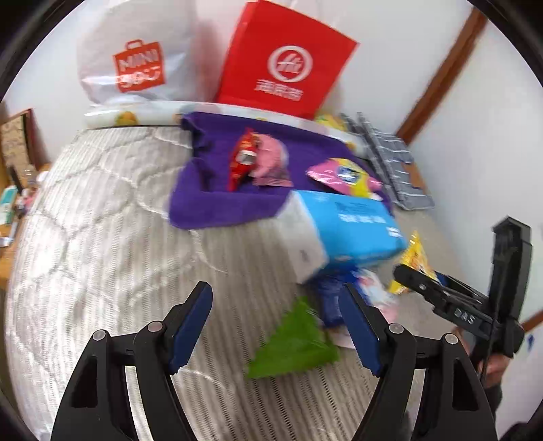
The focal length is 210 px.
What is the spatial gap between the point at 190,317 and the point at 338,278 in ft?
0.52

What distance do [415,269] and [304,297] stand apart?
0.409 ft

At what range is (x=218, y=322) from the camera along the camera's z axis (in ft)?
0.54

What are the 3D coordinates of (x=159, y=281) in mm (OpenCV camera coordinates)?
(-105, 45, 164)

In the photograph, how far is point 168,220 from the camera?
0.20 metres

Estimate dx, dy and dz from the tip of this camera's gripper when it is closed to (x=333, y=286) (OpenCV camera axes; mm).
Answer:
(56, 19, 65)

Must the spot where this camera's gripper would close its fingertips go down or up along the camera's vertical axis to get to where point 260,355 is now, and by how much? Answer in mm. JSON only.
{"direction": "down", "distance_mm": 69}

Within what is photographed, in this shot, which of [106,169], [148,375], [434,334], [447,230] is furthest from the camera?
[447,230]

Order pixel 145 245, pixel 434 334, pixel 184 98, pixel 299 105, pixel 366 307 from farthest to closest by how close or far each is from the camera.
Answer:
pixel 299 105
pixel 184 98
pixel 434 334
pixel 145 245
pixel 366 307

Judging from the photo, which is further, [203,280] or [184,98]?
[184,98]

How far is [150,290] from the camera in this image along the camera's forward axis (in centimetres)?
15.6

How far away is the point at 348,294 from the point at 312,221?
0.11 meters

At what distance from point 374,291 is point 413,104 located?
79.2 cm

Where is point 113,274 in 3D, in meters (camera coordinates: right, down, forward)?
(-0.150, 0.040, 0.147)

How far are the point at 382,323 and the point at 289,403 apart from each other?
0.14 metres

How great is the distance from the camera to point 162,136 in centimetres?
28.5

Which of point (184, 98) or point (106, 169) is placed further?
point (184, 98)

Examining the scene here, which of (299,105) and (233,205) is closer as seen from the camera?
(233,205)

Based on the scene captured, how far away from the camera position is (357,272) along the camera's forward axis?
214 mm

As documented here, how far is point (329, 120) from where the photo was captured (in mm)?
492

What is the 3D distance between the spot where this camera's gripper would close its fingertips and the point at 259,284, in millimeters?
75

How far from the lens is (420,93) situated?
52.1 centimetres

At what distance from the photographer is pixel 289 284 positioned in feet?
0.70

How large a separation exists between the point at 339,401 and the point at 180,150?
382 millimetres

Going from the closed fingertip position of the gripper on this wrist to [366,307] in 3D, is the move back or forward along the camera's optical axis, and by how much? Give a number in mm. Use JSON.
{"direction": "back", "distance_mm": 48}

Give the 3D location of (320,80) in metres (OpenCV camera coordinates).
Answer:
(0.096, -0.326, 0.361)

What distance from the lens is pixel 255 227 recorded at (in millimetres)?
243
